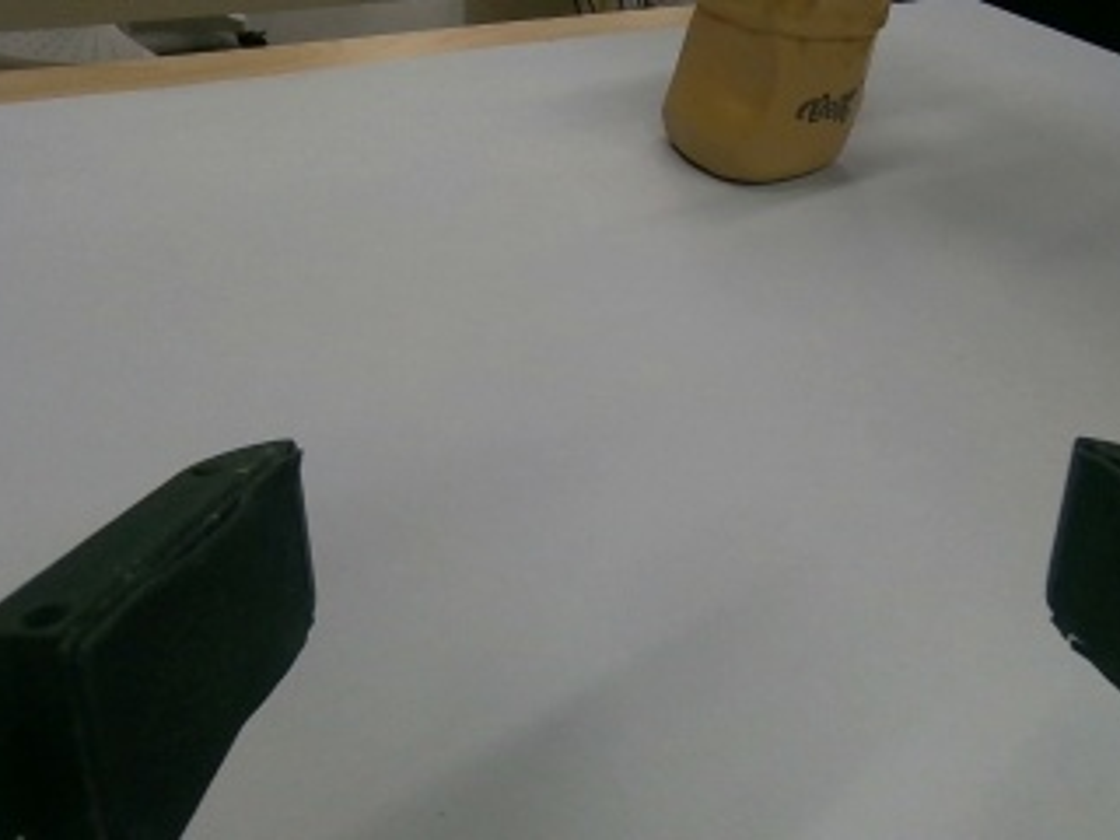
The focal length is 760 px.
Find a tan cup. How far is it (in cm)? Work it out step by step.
Location: (775, 54)
Opposite edges: (670, 91), (859, 91)
Size in the image = 859 − 670 = 189 px
Actual size ≈ 7.8 cm
Distance = focal length × actual size / size in the image = 760 × 7.8 / 189 = 31.4 cm
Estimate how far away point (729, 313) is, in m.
0.254
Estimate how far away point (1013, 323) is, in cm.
26.9
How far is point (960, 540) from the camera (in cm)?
19.2
